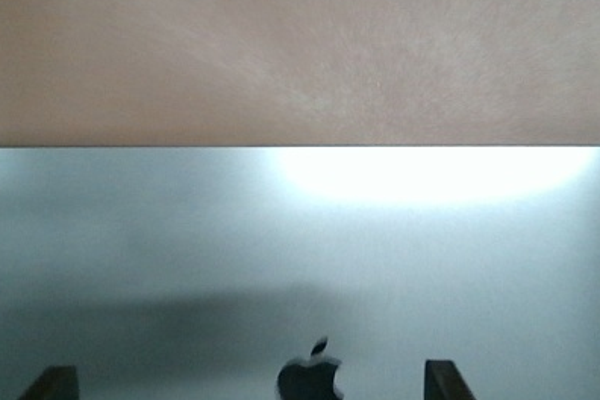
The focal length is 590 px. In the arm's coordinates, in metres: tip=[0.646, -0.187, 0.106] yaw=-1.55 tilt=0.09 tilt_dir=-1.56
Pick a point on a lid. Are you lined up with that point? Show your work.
Lid: pixel (288, 270)
Where the gripper would land: (248, 270)
Offset right in the picture: about 0.019 m
Offset up in the picture: about -0.001 m
Picture right, in the arm's axes = (cos(yaw), sin(yaw)) = (cos(-1.55), sin(-1.55)) = (0.021, -1.000)
Picture up, in the arm's axes = (-sin(yaw), cos(yaw)) = (1.000, 0.021)
Move = offset right * picture right + offset up * picture up = 0.019 * (0.021, -1.000) + (-0.001) * (1.000, 0.021) = (-0.001, -0.019) m
New position = tip + move = (0.646, -0.187) + (-0.001, -0.019) = (0.645, -0.206) m
Length of the move = sqrt((-0.001)^2 + (-0.019)^2) = 0.019 m
Lined up (within 0.02 m)? 0.019 < 0.02, so yes
